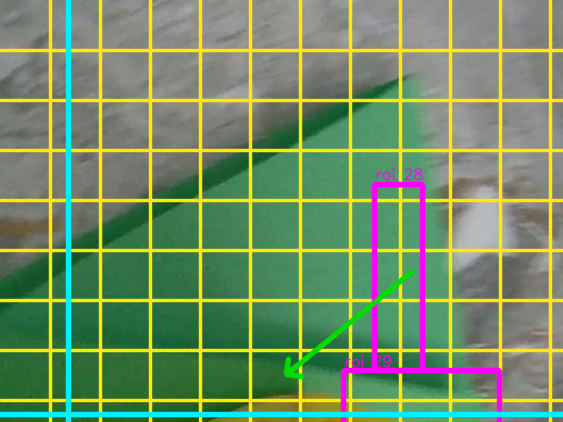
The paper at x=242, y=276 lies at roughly 9.3 cm from the camera.
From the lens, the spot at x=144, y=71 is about 8.1 cm away.
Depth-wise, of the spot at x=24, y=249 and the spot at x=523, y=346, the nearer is the spot at x=24, y=249.
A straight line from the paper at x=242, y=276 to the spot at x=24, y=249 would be 3.1 cm long.
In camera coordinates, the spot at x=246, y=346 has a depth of 9.5 cm.
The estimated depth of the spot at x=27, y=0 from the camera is 7.1 cm.
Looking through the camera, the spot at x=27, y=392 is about 7.5 cm away.
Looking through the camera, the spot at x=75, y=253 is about 8.1 cm away.
